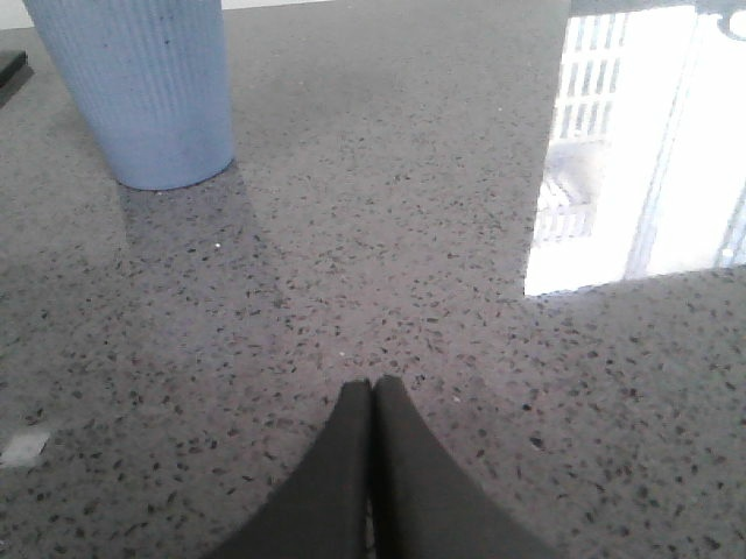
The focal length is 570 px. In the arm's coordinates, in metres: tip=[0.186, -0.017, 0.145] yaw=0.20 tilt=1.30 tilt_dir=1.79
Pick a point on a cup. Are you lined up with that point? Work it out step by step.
Cup: at (134, 87)
Going straight down, the gripper lands at: (392, 504)
Error right in the picture ≈ -0.090 m
Error up in the picture ≈ 0.150 m
Picture right, in the arm's axes = (cos(yaw), sin(yaw)) = (cos(0.20), sin(0.20)) = (0.980, 0.199)
Picture up, in the arm's axes = (-sin(yaw), cos(yaw)) = (-0.199, 0.980)
Move = error right × picture right + error up × picture up = -0.090 × (0.980, 0.199) + 0.150 × (-0.199, 0.980) = (-0.118, 0.129) m
Target = tip + move = (0.186, -0.017) + (-0.118, 0.129) = (0.068, 0.112) m
Length of the move = √((-0.118)² + 0.129²) = 0.175 m
Lined up (within 0.02 m)? 0.175 ≥ 0.02, so no
